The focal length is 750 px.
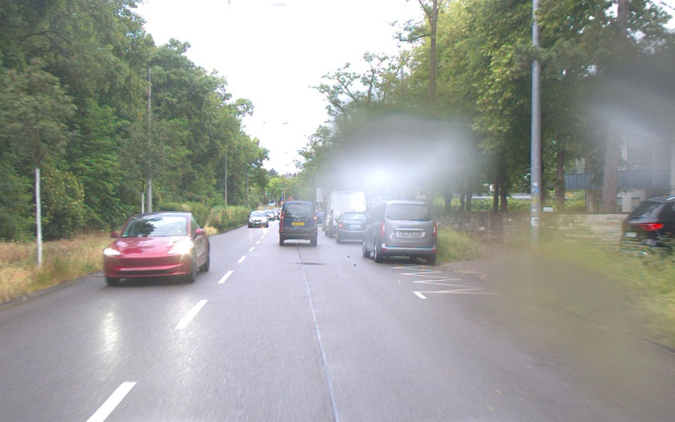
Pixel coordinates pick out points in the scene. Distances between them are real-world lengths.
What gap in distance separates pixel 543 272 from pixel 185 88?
5499 centimetres

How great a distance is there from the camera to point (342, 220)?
115 feet

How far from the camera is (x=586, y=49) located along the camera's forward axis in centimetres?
2229

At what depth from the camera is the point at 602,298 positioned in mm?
11938

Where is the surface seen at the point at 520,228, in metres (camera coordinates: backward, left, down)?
(-28.59, -6.87, 0.64)

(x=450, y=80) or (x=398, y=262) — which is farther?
(x=450, y=80)

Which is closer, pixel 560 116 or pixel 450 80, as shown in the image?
pixel 560 116

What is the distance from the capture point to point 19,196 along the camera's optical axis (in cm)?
2841

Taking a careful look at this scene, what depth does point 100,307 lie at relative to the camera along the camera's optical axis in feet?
38.8

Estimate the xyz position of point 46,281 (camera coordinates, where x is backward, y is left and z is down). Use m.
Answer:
(-15.13, 5.90, 1.36)

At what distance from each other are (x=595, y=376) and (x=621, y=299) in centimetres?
468

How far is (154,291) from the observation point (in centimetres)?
1388

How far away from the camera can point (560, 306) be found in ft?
41.1

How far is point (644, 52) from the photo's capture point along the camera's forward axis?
24313 mm

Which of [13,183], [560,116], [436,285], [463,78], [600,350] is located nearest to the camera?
[600,350]

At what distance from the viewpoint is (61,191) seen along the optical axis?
3368 centimetres

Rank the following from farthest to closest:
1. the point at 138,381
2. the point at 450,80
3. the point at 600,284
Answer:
the point at 450,80, the point at 600,284, the point at 138,381

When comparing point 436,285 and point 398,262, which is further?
point 398,262

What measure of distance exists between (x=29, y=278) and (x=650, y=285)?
34.1 feet

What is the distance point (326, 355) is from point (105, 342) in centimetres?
266

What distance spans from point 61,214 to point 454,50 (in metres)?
20.0

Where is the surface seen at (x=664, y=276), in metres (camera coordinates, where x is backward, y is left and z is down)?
(-10.61, -4.52, 0.87)

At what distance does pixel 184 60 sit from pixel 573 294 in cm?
5767
